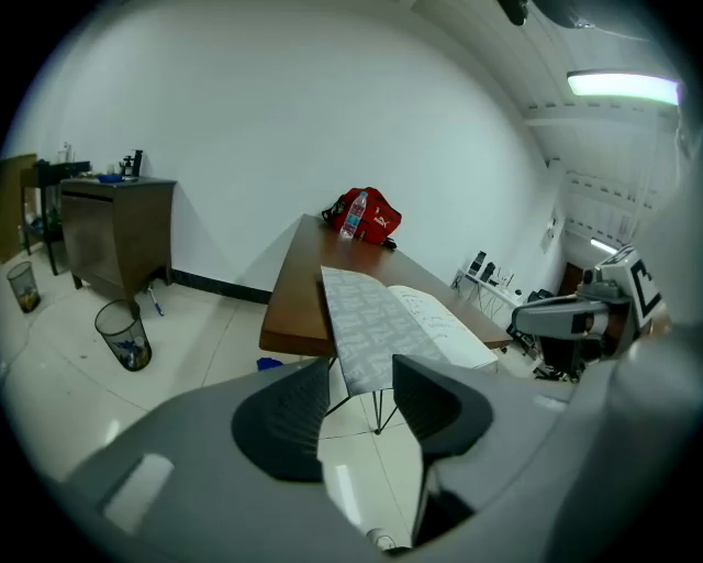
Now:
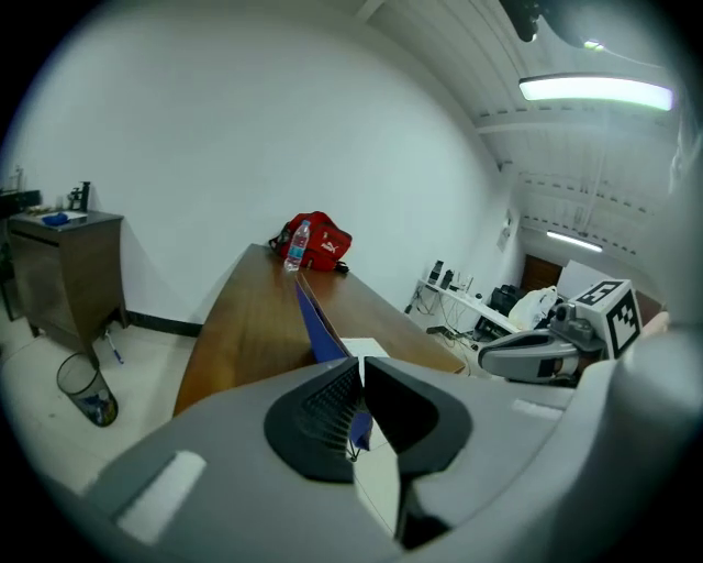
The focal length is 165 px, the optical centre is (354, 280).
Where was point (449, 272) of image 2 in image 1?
[491, 264]
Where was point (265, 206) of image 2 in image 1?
[320, 179]
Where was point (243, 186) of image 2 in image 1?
[300, 159]
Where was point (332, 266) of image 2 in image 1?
[382, 241]
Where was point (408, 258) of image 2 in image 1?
[451, 245]
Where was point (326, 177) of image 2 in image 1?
[380, 156]
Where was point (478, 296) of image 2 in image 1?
[517, 292]
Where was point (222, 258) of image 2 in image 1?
[274, 226]
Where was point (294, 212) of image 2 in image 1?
[348, 187]
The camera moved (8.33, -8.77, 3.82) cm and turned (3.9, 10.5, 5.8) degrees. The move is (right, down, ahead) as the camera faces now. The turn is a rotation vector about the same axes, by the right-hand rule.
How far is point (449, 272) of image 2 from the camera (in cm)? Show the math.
In image 1: (491, 264)
Lens distortion: too large to triangulate
Depth ~ 147.4 cm
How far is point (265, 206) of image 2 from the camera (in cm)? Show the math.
In image 1: (320, 179)
Lens distortion: too large to triangulate
Depth ~ 82.2 cm
